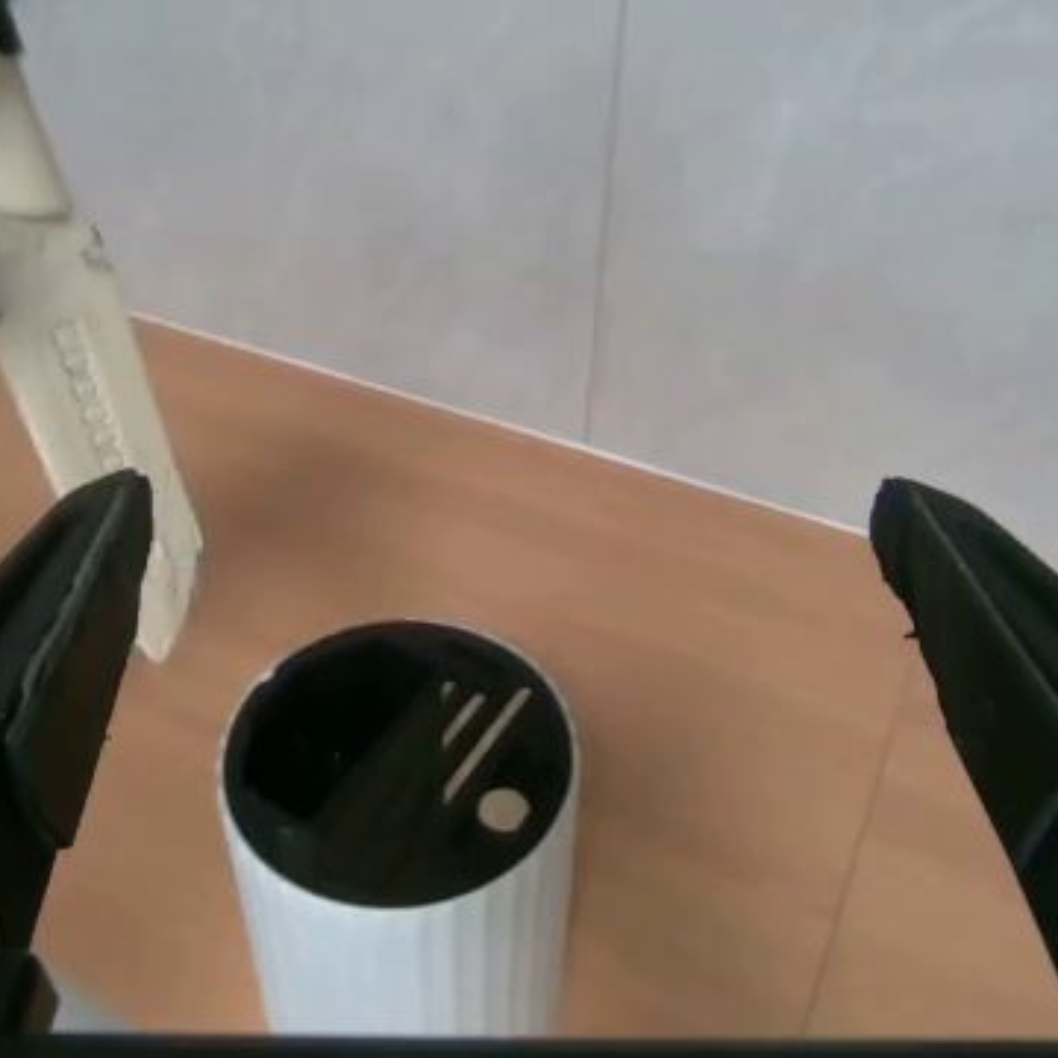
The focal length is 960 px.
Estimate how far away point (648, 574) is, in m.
0.803
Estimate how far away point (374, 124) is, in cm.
81.9
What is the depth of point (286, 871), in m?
0.370
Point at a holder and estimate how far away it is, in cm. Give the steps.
Position in the image: (395, 941)
Edge pixels: (226, 825), (573, 830)
Apparent span = sqrt((573 - 226)^2 + (830 - 825)^2) = 347 px
Actual span ≈ 13.7 cm
Depth = focal length * actual span / apparent span = 960 * 13.7 / 347 = 37.9 cm
